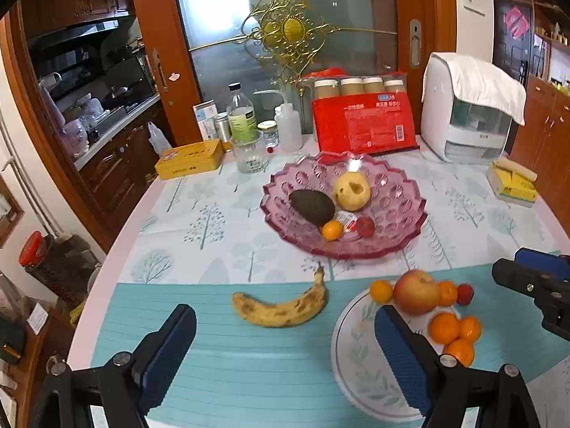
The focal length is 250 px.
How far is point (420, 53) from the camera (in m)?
0.485
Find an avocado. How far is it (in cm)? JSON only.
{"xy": [314, 206], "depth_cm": 40.9}
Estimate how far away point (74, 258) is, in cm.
107.3
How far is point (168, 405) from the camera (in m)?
0.259
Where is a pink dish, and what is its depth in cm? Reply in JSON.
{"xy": [395, 206], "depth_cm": 41.3}
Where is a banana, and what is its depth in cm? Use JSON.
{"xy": [294, 313], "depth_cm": 30.9}
